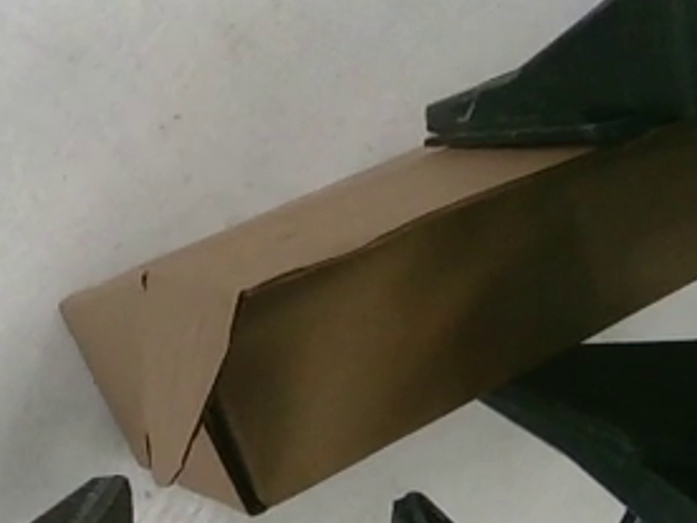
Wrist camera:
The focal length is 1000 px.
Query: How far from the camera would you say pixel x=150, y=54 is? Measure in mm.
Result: 281
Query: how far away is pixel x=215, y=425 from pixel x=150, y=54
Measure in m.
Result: 0.142
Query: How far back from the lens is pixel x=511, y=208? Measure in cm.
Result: 19.2
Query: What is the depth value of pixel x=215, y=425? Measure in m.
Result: 0.172
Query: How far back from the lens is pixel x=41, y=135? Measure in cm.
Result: 26.6
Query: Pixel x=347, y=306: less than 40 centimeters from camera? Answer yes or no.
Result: Yes
